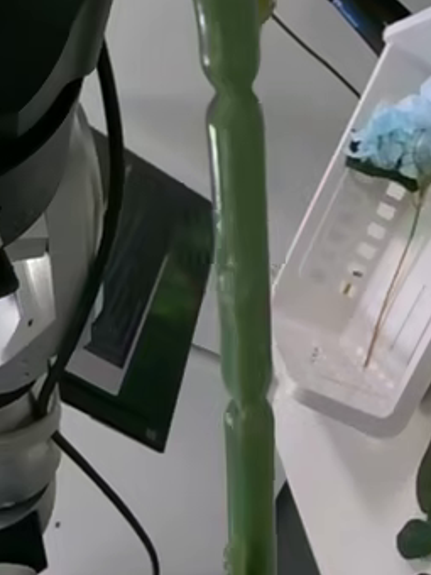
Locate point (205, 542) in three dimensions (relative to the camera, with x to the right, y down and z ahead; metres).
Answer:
(-0.042, 1.060, 2.719)

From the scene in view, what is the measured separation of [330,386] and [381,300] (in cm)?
16.9

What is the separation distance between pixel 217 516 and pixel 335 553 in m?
2.19

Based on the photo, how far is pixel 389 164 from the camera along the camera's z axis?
67.4cm

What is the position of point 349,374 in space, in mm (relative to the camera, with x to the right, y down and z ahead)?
(137, 90, 674)

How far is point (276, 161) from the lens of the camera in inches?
89.10

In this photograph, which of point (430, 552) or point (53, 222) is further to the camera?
point (430, 552)

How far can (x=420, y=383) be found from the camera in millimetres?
542

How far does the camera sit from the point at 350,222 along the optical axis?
2.505ft

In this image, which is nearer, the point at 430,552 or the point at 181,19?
the point at 430,552

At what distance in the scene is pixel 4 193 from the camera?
0.532 feet

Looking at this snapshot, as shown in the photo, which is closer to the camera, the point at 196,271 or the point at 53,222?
the point at 53,222

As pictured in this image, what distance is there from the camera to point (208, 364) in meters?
2.48

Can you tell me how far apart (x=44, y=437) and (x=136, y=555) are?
2565 millimetres

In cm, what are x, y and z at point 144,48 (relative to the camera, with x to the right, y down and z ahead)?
(-22.0, -74.6, 212.5)

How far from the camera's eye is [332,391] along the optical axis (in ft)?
1.90

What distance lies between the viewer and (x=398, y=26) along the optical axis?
690 mm

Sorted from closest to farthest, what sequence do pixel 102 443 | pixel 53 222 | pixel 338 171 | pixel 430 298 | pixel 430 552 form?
pixel 53 222, pixel 430 552, pixel 430 298, pixel 338 171, pixel 102 443

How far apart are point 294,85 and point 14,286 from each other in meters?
2.16

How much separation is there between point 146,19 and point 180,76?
195mm

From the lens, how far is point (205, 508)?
2671mm

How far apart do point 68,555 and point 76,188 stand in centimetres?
269.9

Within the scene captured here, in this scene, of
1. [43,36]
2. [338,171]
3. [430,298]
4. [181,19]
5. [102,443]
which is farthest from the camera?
[102,443]
